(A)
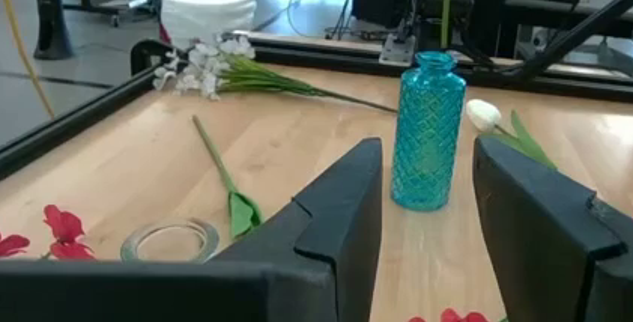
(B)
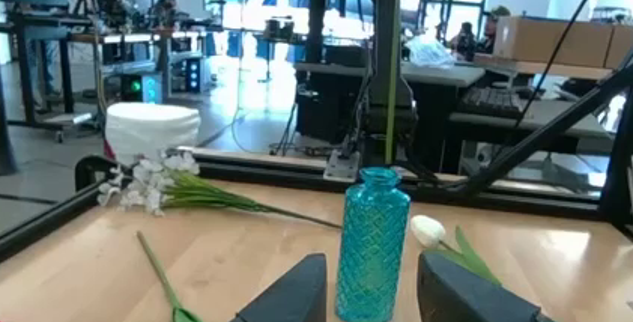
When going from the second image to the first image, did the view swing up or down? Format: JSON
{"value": "down"}
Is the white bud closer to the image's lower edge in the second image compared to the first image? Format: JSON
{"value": "yes"}
